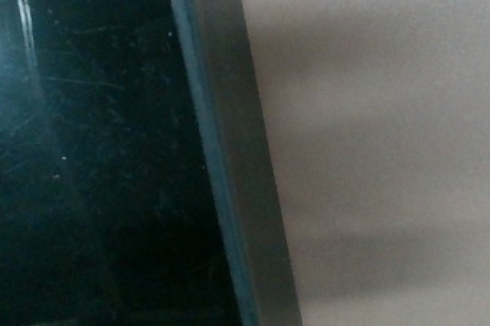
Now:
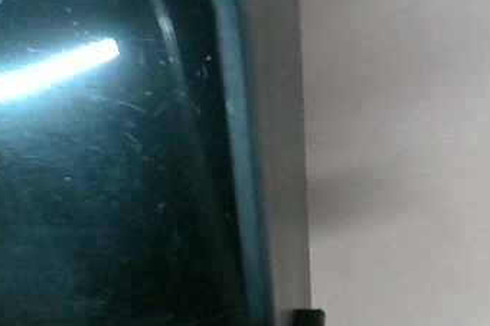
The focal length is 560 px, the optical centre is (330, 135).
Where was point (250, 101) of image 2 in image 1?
moved
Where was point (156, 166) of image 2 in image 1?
moved
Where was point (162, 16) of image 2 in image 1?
moved
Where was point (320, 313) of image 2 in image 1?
on the gripper
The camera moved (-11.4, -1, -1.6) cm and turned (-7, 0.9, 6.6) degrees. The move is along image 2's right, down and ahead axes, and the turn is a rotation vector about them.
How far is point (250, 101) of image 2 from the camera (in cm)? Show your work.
In image 1: it moved, so can't triangulate
Depth ~ 9.4 cm
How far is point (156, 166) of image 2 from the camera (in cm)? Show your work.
In image 1: it moved, so can't triangulate
Depth ~ 19.7 cm
